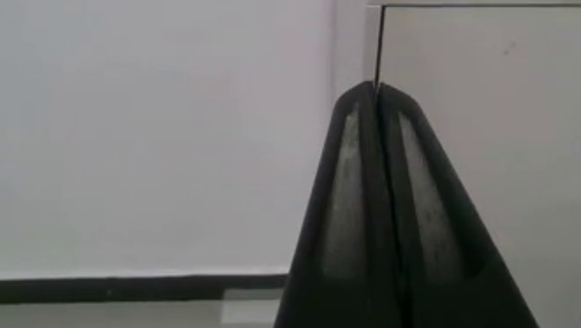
What's nearer the camera in this picture, the point at 148,55 or the point at 523,99? Answer in a sentence.
Answer: In the comparison between the point at 148,55 and the point at 523,99, the closer to the camera is the point at 523,99.
If I'm looking through this camera, how far away is the point at 504,43? Answer in a sentence.
Answer: The distance between the lens and the point at 504,43 is 39.6 cm.
Looking at this photo, is the point at 215,279 or the point at 368,48 farther from where the picture was taken? Answer in a sentence.
Answer: Of the point at 215,279 and the point at 368,48, the more distant from the viewpoint is the point at 215,279.
Range to the point at 548,295? Answer in a sentence.
Answer: The point at 548,295 lies at roughly 64.0 cm from the camera.
